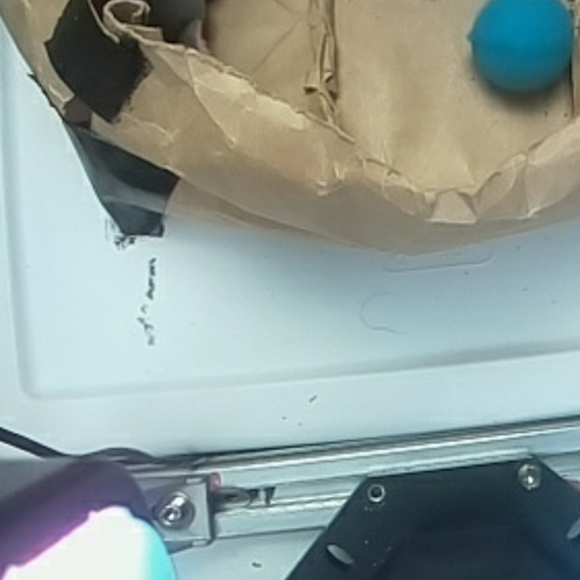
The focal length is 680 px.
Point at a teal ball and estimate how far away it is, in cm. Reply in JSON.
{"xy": [521, 36], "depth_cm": 27.4}
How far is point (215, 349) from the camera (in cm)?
28.7
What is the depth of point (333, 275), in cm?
28.8
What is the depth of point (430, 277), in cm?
28.7
